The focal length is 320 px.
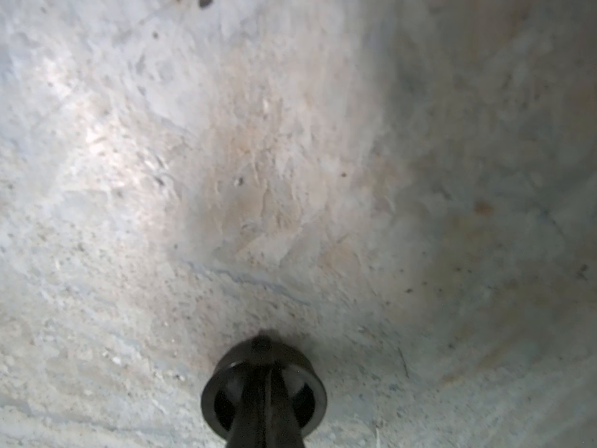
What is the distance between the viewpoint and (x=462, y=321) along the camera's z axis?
106mm

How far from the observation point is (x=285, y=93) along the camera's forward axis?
7.1 centimetres

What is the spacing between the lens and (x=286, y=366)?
93 mm

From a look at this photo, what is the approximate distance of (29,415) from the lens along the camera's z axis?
3.72 inches

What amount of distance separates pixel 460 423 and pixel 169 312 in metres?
0.108

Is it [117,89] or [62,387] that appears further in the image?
[62,387]

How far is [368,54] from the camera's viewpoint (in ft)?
0.233

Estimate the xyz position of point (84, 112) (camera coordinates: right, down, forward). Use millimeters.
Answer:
(-48, -23, 65)

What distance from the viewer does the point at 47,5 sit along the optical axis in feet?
0.188

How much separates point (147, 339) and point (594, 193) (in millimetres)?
127

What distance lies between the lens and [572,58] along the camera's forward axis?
0.079m

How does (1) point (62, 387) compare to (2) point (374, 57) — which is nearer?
(2) point (374, 57)

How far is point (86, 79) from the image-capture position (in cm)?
6.3

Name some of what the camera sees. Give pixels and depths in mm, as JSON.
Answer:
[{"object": "marble table", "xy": [41, 175], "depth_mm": 68}, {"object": "black plug", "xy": [313, 398], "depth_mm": 98}]

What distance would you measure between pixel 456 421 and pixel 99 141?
0.141m

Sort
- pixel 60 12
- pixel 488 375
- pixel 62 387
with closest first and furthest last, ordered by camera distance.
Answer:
pixel 60 12 < pixel 62 387 < pixel 488 375

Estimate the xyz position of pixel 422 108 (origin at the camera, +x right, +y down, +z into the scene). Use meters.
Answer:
(0.028, -0.025, 0.078)

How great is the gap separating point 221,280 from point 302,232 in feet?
0.084
